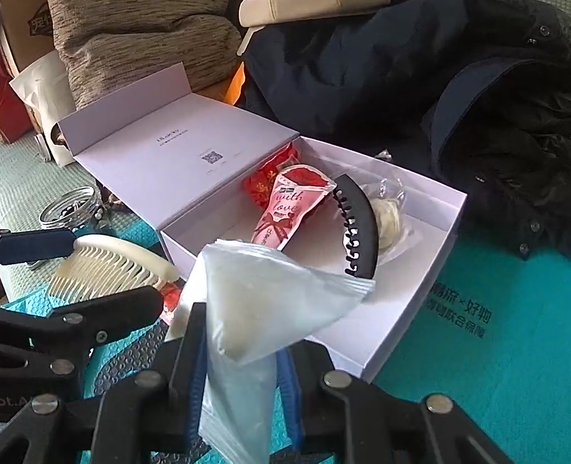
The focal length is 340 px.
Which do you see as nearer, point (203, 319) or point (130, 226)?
point (203, 319)

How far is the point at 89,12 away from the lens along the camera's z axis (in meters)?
0.390

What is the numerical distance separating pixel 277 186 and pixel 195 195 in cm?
8.9

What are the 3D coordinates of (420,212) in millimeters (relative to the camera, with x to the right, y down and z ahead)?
(154, -21, 369)

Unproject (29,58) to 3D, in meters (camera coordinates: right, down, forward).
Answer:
(-0.472, -0.332, 0.448)

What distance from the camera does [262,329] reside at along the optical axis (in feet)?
0.335

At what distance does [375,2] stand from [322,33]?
87 mm

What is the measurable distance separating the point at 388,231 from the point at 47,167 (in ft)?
2.155

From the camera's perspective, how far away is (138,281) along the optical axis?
159mm

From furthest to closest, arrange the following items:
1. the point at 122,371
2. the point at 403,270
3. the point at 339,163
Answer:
1. the point at 339,163
2. the point at 403,270
3. the point at 122,371

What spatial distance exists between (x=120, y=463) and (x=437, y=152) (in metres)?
0.344

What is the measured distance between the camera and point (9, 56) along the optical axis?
1.469 feet

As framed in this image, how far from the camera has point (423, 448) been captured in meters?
0.061

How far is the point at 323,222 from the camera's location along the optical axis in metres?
0.381

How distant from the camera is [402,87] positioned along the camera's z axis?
33.5 centimetres

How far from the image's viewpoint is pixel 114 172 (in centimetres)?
36.9

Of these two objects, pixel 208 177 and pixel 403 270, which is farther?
pixel 208 177

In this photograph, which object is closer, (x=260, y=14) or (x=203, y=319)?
(x=203, y=319)

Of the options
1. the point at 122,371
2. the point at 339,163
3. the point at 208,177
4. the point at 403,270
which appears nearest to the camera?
the point at 122,371

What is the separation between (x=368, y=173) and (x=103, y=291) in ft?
1.005

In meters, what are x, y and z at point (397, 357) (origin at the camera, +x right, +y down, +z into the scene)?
(0.096, 0.104, 0.263)

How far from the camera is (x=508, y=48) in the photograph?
0.284m

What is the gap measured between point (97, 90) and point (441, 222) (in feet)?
1.683
